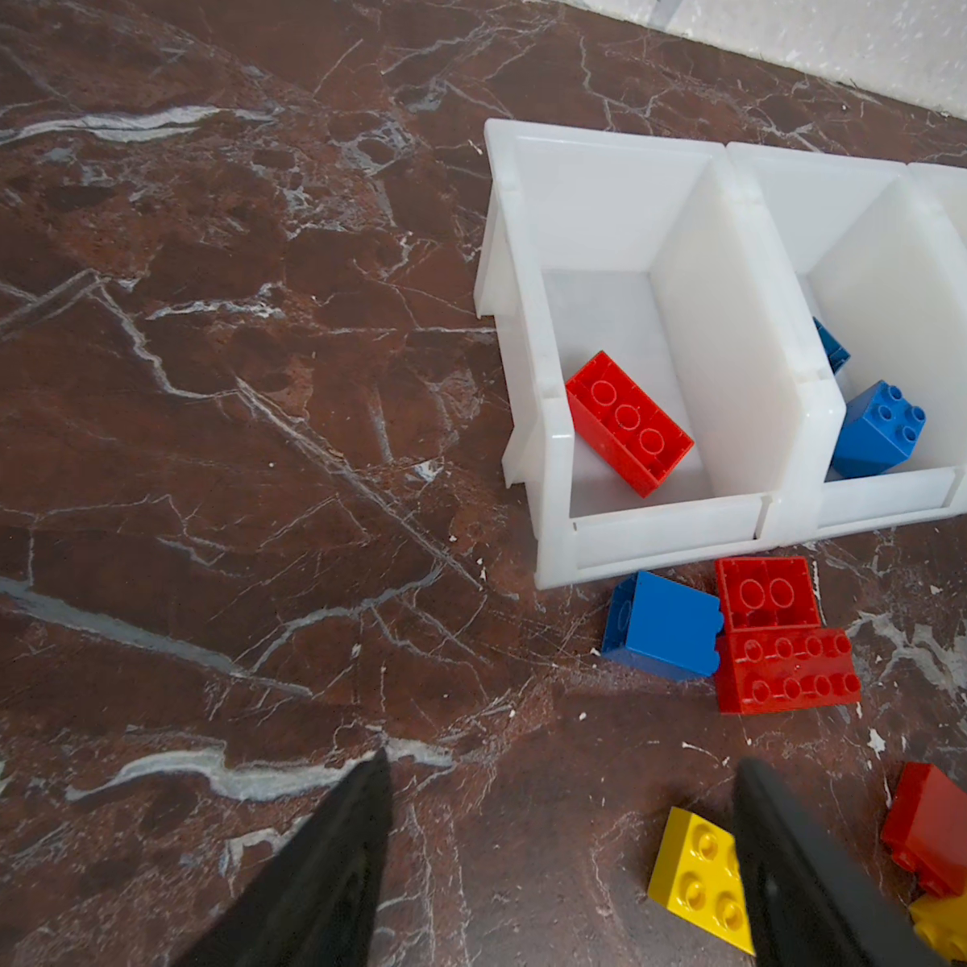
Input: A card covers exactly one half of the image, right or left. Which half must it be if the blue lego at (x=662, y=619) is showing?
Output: left
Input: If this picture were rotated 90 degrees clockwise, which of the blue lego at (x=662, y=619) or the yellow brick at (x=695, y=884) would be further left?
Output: the yellow brick
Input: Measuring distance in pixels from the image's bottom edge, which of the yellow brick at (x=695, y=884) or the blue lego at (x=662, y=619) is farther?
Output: the blue lego
